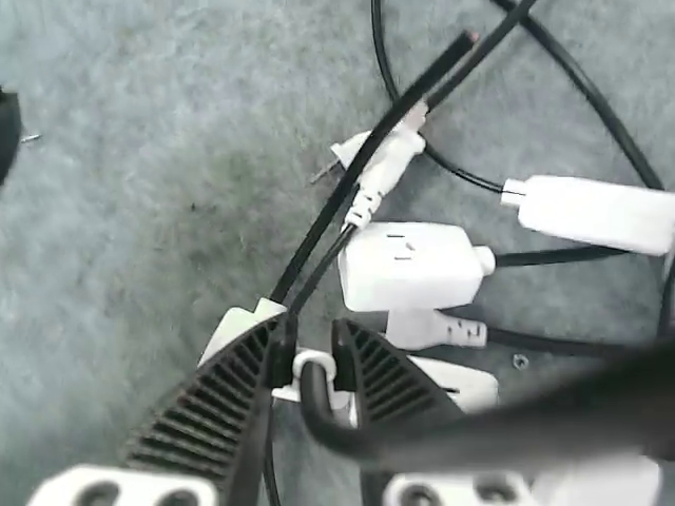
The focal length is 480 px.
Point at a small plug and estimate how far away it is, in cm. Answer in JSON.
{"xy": [379, 163], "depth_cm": 18.6}
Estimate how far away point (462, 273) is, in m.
0.174
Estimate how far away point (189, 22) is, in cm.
24.5
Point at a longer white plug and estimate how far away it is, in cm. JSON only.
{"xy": [592, 211], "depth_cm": 17.1}
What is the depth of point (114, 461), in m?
0.079
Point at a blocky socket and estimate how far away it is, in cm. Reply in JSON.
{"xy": [410, 267], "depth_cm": 17.3}
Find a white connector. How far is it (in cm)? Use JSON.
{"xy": [314, 356], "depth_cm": 11.7}
